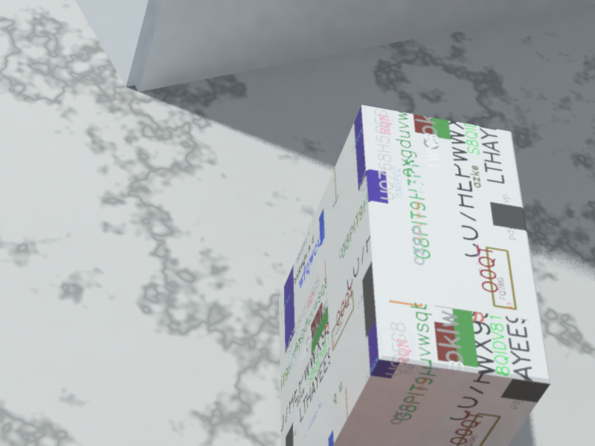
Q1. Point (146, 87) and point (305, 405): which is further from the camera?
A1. point (146, 87)

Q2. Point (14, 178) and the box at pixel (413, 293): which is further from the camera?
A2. point (14, 178)

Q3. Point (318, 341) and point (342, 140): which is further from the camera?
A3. point (342, 140)

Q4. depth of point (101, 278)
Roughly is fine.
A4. roughly 50 cm

